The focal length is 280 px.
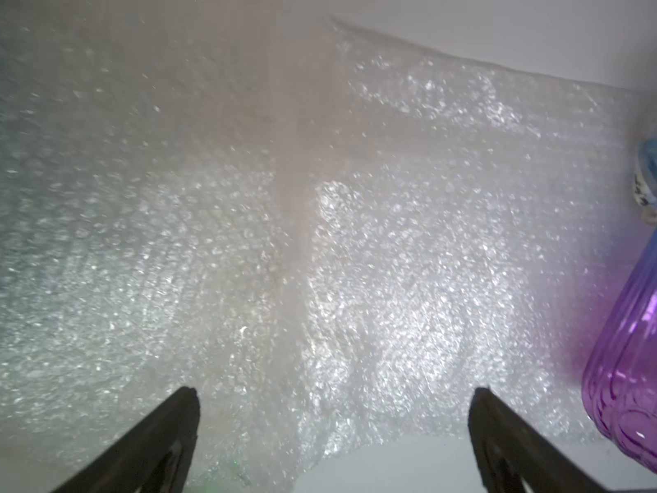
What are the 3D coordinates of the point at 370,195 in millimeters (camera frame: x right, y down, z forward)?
(34, -37, 214)

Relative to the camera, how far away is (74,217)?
0.610 feet

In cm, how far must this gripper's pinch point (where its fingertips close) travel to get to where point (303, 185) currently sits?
14.8

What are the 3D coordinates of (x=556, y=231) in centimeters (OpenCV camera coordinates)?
(19.5, -1.2, 23.0)

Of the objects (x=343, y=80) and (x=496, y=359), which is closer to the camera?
(x=343, y=80)

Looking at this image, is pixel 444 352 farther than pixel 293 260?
Yes

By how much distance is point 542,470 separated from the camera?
6.2cm

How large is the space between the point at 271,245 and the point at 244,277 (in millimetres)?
33

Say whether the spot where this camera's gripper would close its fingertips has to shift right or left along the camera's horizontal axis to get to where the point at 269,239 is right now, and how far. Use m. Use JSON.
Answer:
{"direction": "left", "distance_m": 0.048}

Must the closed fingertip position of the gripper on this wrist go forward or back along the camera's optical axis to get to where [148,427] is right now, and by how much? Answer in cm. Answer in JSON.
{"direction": "back", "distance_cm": 2.0}

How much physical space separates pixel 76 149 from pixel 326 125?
161 millimetres

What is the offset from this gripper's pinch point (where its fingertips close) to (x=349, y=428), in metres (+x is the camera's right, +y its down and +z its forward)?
(0.018, 0.112, 0.166)

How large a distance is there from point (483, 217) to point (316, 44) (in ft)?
0.586

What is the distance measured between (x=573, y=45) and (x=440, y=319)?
224mm

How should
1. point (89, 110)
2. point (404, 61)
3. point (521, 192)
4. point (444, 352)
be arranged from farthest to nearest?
point (444, 352)
point (521, 192)
point (404, 61)
point (89, 110)

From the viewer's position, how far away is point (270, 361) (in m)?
0.239

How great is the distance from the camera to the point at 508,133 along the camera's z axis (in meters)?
0.212

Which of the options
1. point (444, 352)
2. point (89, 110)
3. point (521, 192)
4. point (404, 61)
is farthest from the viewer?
point (444, 352)

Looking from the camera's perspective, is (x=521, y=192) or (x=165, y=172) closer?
(x=165, y=172)

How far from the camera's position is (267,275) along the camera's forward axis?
22.1 centimetres

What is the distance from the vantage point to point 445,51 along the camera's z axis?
0.199m

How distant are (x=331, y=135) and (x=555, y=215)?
197mm

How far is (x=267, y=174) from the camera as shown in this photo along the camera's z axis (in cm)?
20.5

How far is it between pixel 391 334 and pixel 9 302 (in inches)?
10.80

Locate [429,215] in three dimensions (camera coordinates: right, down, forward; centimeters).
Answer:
(8.2, -2.3, 22.1)

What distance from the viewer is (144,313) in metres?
0.212

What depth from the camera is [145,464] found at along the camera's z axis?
2.79 inches
